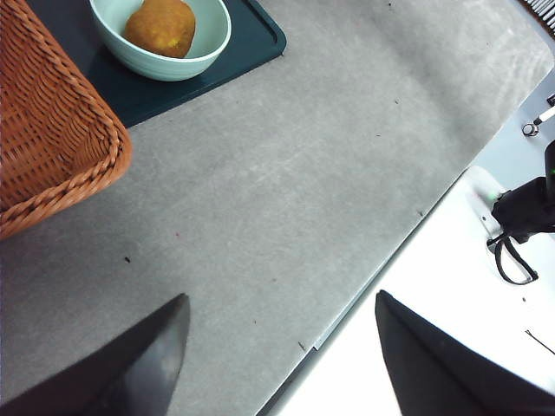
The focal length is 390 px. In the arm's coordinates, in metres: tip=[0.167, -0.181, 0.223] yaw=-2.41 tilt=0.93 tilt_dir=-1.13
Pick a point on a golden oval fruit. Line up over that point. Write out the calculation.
Golden oval fruit: at (160, 26)
Where the gripper would land: (185, 380)
Error right in the image ≈ -0.064 m
Error up in the image ≈ 0.277 m
Image right, in the arm's axes = (cos(yaw), sin(yaw)) = (cos(-2.41), sin(-2.41)) = (-0.744, -0.668)
Image up, in the arm's axes = (-sin(yaw), cos(yaw)) = (0.668, -0.744)
Move = error right × image right + error up × image up = -0.064 × (-0.744, -0.668) + 0.277 × (0.668, -0.744) = (0.233, -0.163) m
Goal = tip + move = (0.167, -0.181) + (0.233, -0.163) = (0.400, -0.344) m
Distance to move = √(0.233² + (-0.163)²) = 0.284 m
Lined up already (within 0.02 m)? 0.284 ≥ 0.02, so no
